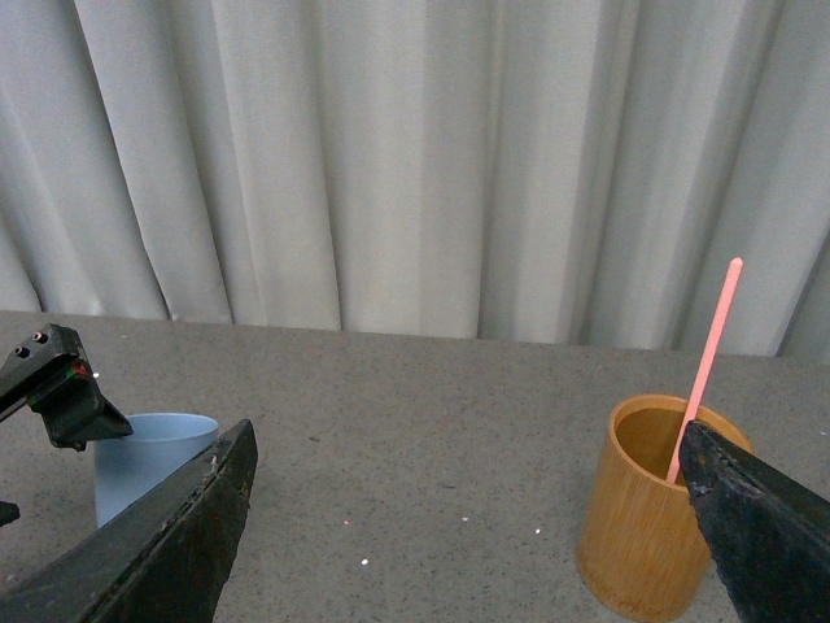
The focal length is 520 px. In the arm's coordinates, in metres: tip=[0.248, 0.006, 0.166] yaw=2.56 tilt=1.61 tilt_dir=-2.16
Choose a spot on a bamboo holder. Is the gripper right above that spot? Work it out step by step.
Bamboo holder: pixel (643, 557)
Spot straight below the gripper: below the image
Offset right in the image ≈ 0.123 m
Offset up in the image ≈ 0.128 m
Image right, in the arm's axes = (cos(yaw), sin(yaw)) = (cos(2.56), sin(2.56)) = (-0.836, 0.549)
Image up, in the arm's axes = (-sin(yaw), cos(yaw)) = (-0.549, -0.836)
Move = offset right × image right + offset up × image up = 0.123 × (-0.836, 0.549) + 0.128 × (-0.549, -0.836) = (-0.173, -0.039) m
Goal = tip + move = (0.248, 0.006) + (-0.173, -0.039) = (0.075, -0.033) m
Length of the move = √((-0.173)² + (-0.039)²) = 0.177 m
Lined up (within 0.02 m)? 0.177 ≥ 0.02, so no
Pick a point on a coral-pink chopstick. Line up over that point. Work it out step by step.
Coral-pink chopstick: pixel (735, 265)
Spot straight below the gripper: below the image
Offset right in the image ≈ 0.187 m
Offset up in the image ≈ 0.215 m
Image right, in the arm's axes = (cos(yaw), sin(yaw)) = (cos(2.56), sin(2.56)) = (-0.836, 0.549)
Image up, in the arm's axes = (-sin(yaw), cos(yaw)) = (-0.549, -0.836)
Move = offset right × image right + offset up × image up = 0.187 × (-0.836, 0.549) + 0.215 × (-0.549, -0.836) = (-0.274, -0.077) m
Goal = tip + move = (0.248, 0.006) + (-0.274, -0.077) = (-0.026, -0.071) m
Length of the move = √((-0.274)² + (-0.077)²) = 0.285 m
Lined up already (within 0.02 m)? 0.285 ≥ 0.02, so no
